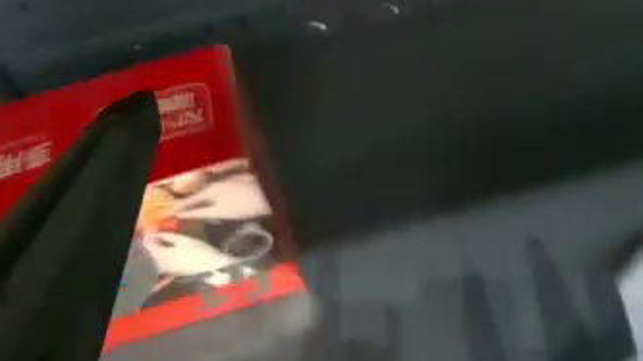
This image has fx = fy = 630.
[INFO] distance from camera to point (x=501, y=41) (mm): 405
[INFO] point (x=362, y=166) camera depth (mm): 369
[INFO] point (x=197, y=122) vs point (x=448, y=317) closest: point (x=197, y=122)
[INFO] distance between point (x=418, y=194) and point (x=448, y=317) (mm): 72
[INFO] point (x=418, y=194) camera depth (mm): 354
